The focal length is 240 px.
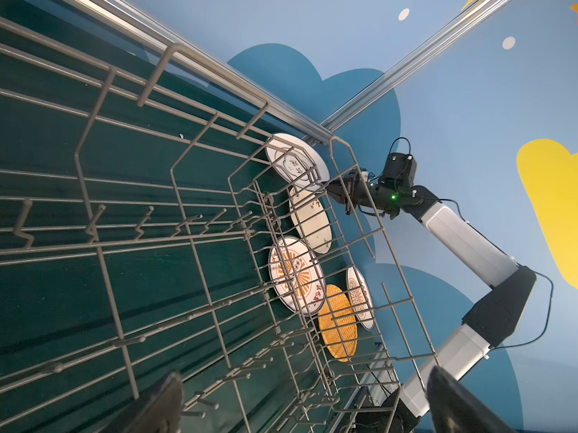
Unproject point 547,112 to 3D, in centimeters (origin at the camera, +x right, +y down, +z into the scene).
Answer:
(61.1, -22.9, 55.9)

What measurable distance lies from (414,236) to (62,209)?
777 mm

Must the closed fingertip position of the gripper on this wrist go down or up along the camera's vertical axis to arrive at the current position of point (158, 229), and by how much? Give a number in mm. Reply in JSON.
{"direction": "up", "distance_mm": 41}

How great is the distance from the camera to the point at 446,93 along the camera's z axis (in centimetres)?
67.7

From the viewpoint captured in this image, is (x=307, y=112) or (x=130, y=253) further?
(x=307, y=112)

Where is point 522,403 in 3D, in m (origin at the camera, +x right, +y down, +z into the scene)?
(0.635, 0.470, 0.570)

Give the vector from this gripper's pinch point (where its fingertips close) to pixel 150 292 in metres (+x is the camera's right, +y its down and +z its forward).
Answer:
(-0.178, 0.030, 0.222)

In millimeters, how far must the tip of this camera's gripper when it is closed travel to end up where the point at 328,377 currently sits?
477

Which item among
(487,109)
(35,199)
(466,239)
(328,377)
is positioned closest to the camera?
(35,199)

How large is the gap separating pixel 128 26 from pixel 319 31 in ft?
1.147

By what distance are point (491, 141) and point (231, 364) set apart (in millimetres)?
773

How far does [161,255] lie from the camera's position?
1.106 feet

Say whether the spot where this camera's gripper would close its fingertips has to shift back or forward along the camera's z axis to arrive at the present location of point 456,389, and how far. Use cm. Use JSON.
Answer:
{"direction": "back", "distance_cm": 2.1}

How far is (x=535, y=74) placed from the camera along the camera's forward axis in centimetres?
57.2

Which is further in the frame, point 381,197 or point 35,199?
point 381,197

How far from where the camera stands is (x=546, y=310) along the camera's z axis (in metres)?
0.549

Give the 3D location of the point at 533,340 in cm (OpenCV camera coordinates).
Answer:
(63.6, 29.9, 56.2)

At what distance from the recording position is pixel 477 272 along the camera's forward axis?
0.425 metres

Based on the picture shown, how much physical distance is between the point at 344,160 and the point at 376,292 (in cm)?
44.1

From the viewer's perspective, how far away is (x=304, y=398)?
0.065m

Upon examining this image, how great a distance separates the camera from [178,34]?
44.1 centimetres

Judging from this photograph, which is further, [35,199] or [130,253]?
[130,253]

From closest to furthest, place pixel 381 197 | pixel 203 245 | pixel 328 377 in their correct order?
pixel 203 245 → pixel 328 377 → pixel 381 197

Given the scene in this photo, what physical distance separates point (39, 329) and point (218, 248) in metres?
0.218

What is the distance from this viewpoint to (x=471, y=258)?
0.434 meters

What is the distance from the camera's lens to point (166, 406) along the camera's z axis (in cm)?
7.6

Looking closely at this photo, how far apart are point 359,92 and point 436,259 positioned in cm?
53.7
